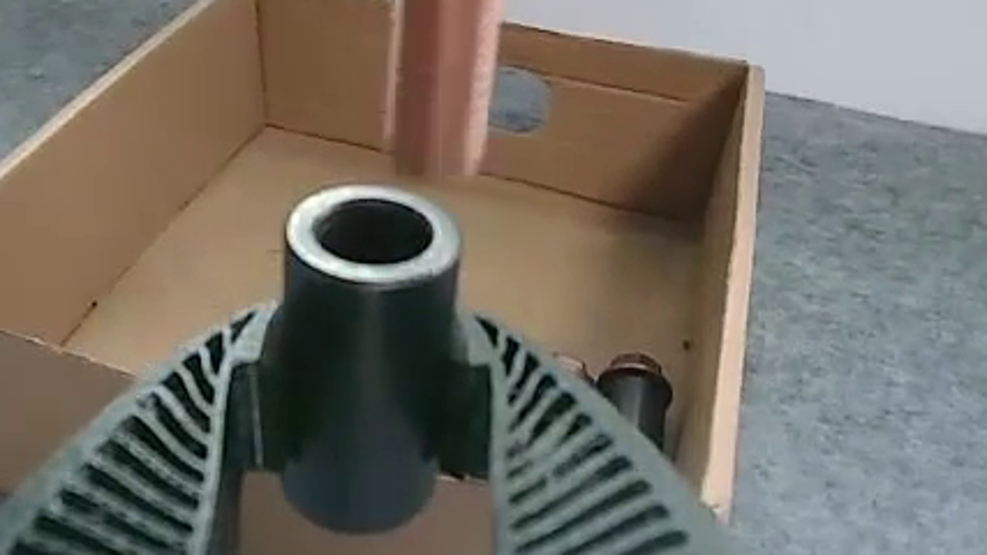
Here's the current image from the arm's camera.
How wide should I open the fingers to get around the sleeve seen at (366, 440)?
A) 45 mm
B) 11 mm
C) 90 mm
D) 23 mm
D) 23 mm
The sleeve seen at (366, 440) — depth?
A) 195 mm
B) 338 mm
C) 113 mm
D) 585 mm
C) 113 mm
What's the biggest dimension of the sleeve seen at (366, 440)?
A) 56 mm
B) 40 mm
B) 40 mm
